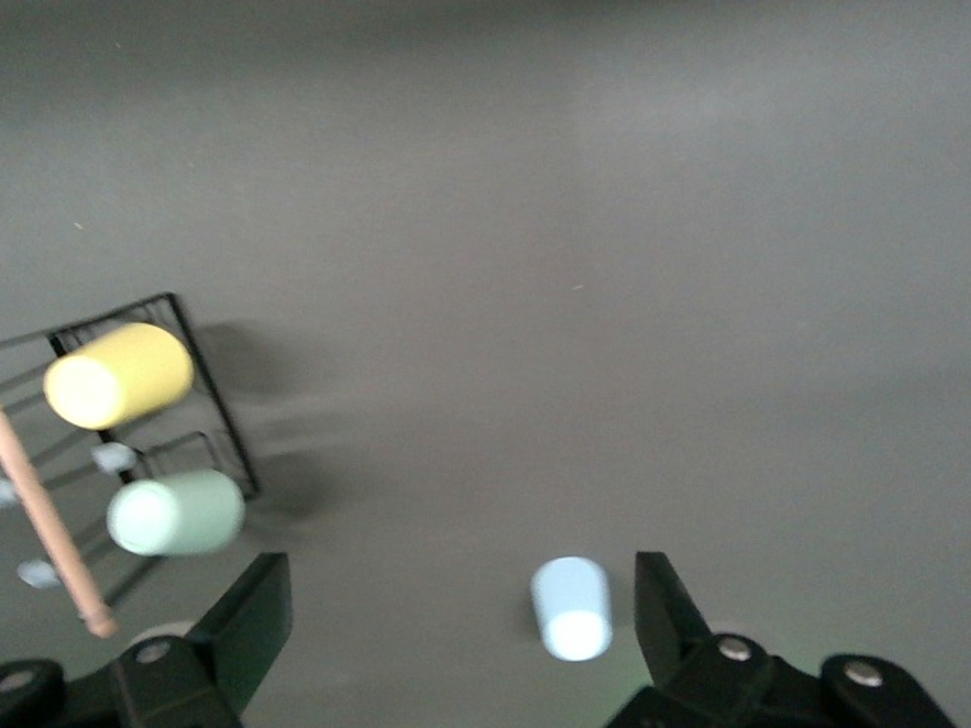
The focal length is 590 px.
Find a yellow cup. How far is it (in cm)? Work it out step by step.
Pixel: (132, 372)
Edges: (54, 408), (183, 348)
Apparent size = sqrt((183 - 54)^2 + (408 - 348)^2) = 142 px
True size ≈ 11.4 cm
Distance from the camera = focal length * true size / apparent size = 590 * 11.4 / 142 = 47.4 cm
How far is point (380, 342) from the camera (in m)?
0.58
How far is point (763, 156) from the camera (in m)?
0.54
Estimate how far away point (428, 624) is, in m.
0.66
